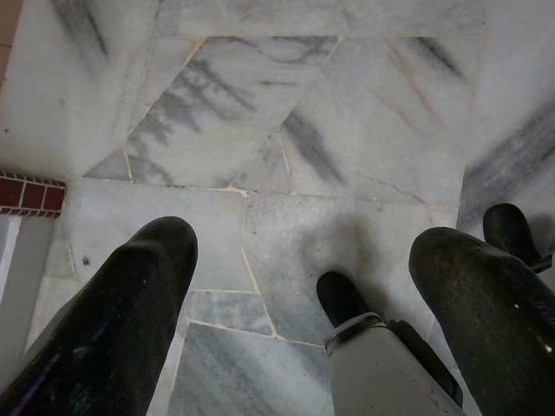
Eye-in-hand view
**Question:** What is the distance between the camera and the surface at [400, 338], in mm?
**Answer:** I'd estimate 292 millimeters.

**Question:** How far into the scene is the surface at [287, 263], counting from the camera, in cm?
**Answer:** Around 67.1 centimeters.

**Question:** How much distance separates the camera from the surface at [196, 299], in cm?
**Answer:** Maybe 68.7 centimeters.

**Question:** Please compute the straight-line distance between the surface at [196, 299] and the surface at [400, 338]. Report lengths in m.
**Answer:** They're about 0.478 meters apart.

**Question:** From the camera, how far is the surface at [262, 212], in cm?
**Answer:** The surface at [262, 212] sits about 68.2 centimeters away.

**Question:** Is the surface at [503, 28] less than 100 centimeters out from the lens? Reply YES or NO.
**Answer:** YES.

